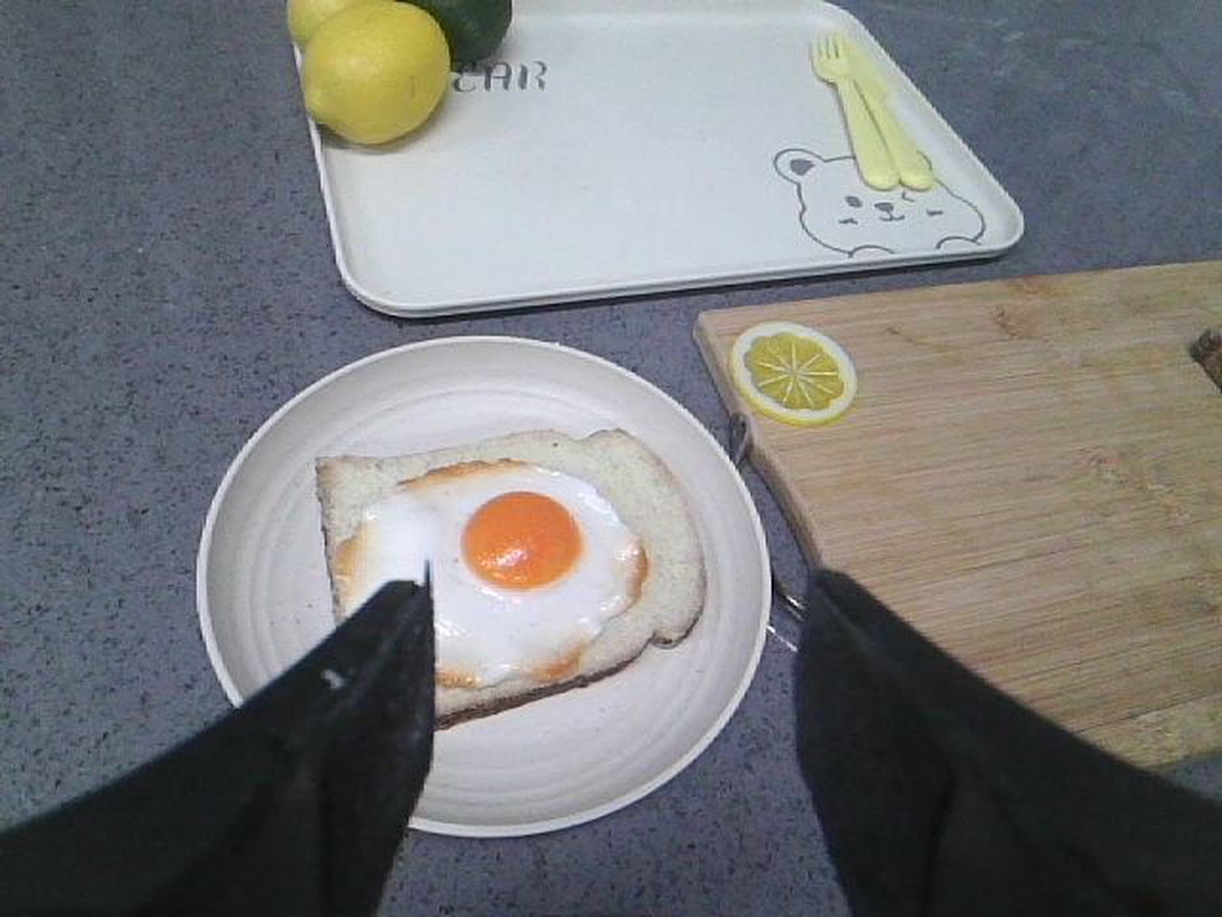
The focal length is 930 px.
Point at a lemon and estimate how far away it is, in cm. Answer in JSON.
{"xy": [791, 371], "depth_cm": 42.2}
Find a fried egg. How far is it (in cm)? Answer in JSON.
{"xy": [531, 562], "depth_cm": 32.9}
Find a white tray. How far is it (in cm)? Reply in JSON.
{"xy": [642, 144], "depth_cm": 54.6}
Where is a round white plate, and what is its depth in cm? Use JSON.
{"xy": [558, 763], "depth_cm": 31.0}
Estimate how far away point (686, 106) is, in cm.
57.7
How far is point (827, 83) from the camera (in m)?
0.615
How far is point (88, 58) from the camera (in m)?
0.513
